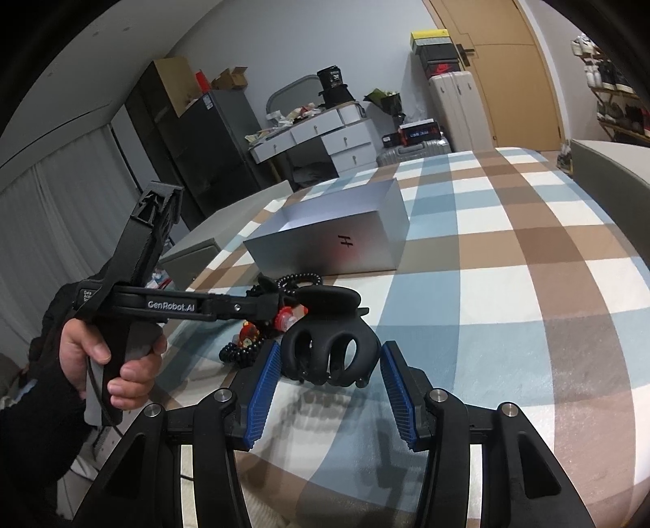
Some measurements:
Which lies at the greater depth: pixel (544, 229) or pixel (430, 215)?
Pixel (430, 215).
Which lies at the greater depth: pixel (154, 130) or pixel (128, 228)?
Pixel (154, 130).
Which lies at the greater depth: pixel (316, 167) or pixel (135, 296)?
Pixel (316, 167).
